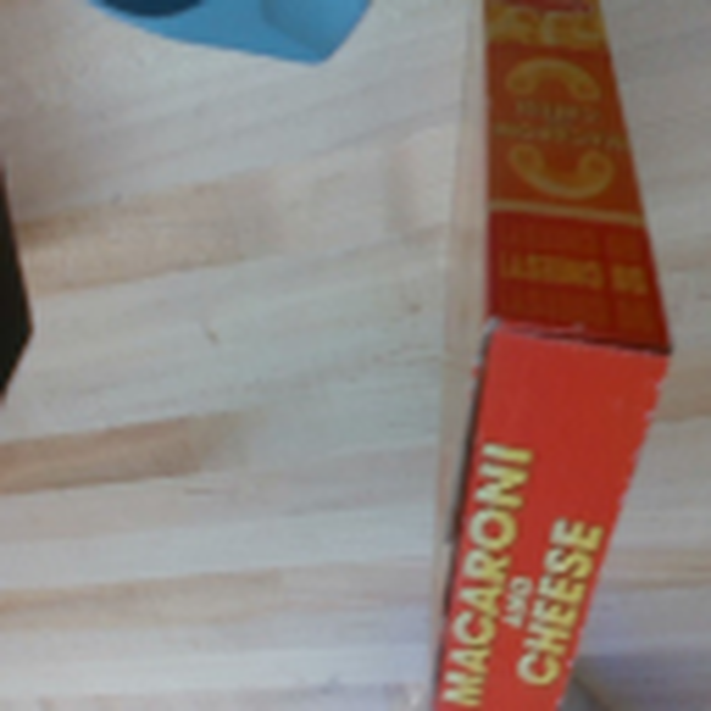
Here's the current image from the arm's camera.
1. Is the box at (558, 363) farther from the camera than the spot at (263, 24)?
no
2. how far away is point (313, 386) from the camera in this shot
No need to be exact.
approximately 0.36m
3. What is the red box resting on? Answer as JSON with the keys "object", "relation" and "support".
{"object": "red box", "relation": "on", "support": "light wooden surface"}
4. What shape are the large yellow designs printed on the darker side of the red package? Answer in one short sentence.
They are curved, like the letter C.
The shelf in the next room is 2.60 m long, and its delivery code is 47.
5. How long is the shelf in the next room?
2.60 m
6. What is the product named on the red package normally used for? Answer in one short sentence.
It is normally cooked and eaten as a meal.
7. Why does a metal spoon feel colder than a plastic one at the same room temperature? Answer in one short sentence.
Metal conducts heat away from your hand faster than plastic does.
